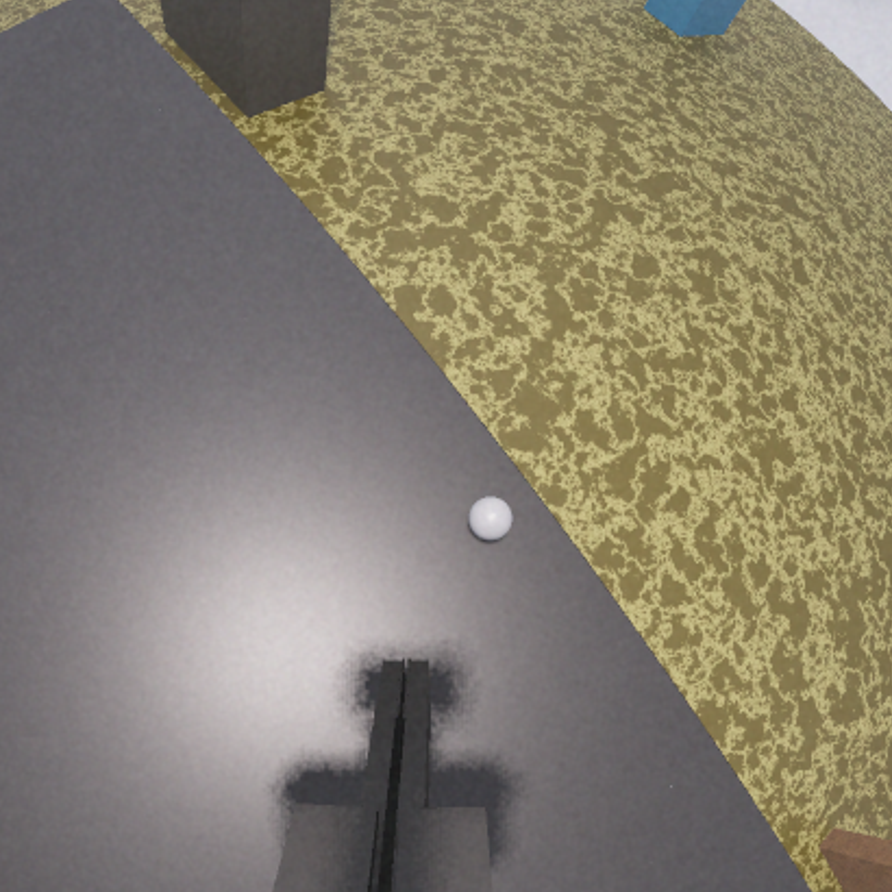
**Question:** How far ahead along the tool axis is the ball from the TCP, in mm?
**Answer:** Estimated 234 mm.

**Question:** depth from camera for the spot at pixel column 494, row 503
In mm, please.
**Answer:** Estimated at 394 mm.

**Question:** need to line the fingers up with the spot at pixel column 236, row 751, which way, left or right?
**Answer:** The answer is left.

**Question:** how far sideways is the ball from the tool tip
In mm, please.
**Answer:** Approximately 41 mm to the right.

